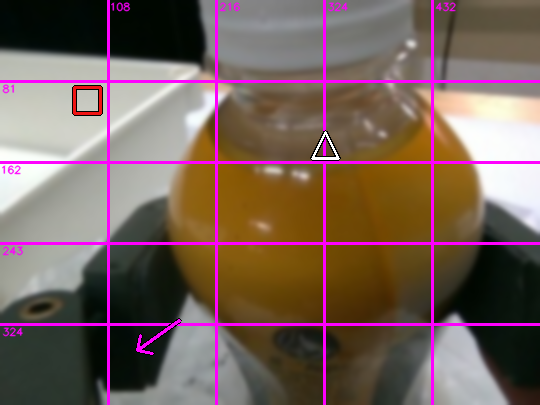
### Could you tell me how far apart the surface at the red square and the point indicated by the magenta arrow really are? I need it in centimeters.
29cm

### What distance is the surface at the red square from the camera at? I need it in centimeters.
31cm

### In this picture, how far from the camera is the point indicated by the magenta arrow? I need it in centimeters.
7cm

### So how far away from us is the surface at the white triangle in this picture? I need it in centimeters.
7cm

